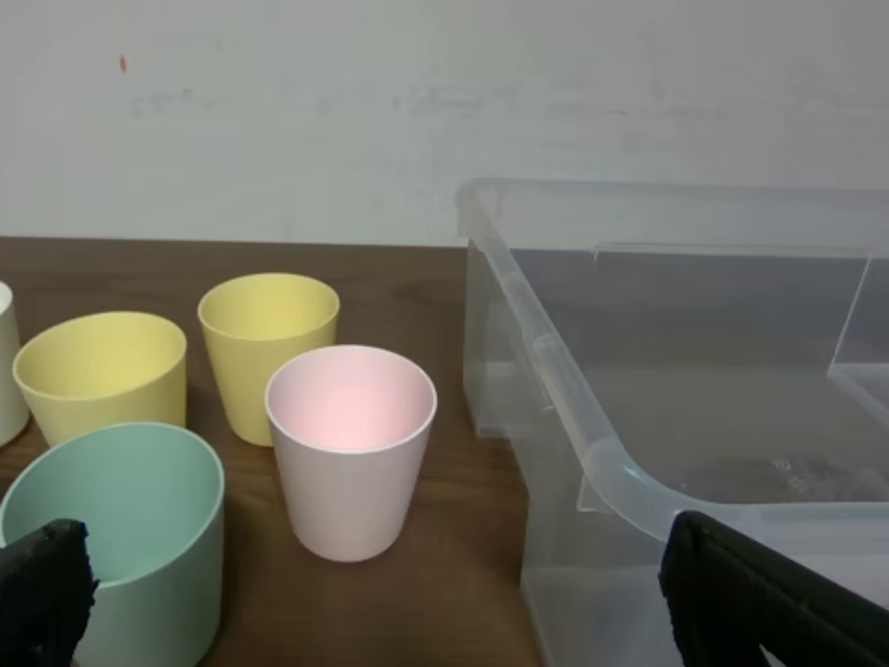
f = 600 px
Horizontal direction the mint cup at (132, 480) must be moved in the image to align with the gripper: right.
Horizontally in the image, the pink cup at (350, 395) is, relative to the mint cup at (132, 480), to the right.
